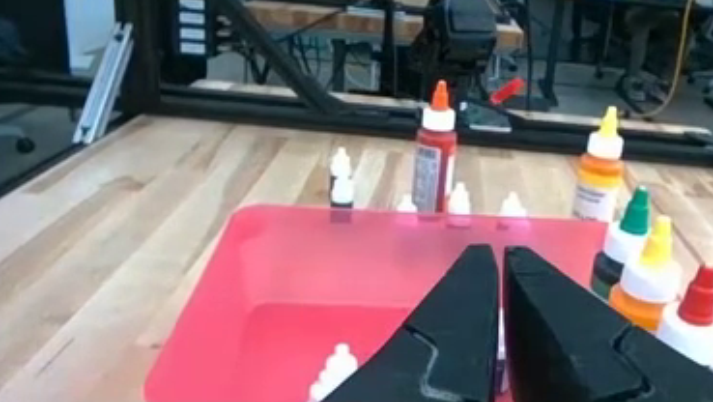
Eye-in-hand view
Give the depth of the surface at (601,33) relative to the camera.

419 cm

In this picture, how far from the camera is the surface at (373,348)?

39 cm

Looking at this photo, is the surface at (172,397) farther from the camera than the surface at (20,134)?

No

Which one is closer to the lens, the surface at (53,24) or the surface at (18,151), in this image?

The surface at (18,151)

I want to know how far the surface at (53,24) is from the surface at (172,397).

358 cm

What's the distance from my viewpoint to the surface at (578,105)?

398 cm

